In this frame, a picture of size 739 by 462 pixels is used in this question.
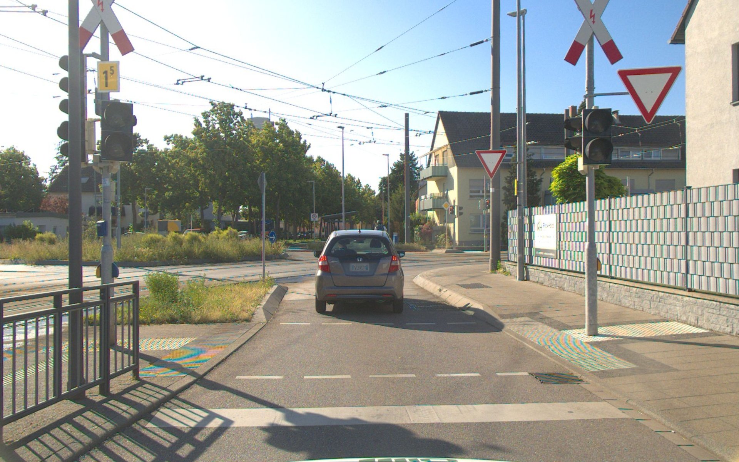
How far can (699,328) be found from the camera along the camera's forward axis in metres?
8.75

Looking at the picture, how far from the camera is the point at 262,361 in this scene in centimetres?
738

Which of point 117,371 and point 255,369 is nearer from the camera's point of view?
point 117,371

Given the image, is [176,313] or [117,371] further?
[176,313]

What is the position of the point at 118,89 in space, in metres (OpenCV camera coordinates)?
(-3.42, -1.75, 8.27)

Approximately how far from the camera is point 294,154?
2636 inches

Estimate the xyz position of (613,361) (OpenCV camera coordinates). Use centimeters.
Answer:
(274, 147, 715)

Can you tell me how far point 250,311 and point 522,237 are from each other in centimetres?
822

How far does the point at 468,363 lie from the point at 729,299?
3791 millimetres

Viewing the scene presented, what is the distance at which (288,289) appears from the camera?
53.1ft

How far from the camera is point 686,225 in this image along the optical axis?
355 inches

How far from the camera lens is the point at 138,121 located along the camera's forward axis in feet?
28.2

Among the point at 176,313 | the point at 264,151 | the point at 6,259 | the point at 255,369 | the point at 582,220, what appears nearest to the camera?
the point at 255,369

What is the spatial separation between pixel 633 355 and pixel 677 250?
286cm

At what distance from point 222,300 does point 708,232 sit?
26.5 ft

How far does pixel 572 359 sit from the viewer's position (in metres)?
7.53

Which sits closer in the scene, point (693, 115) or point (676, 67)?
point (676, 67)

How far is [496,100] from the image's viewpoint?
19.4m

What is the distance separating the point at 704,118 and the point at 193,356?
1468 cm

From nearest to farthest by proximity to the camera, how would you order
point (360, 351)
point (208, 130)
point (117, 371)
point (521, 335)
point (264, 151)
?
point (117, 371)
point (360, 351)
point (521, 335)
point (208, 130)
point (264, 151)

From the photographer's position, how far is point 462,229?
52.0 metres

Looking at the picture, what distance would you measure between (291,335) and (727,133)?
1248 centimetres

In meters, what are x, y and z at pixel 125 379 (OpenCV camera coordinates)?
(-2.60, 1.51, 6.47)
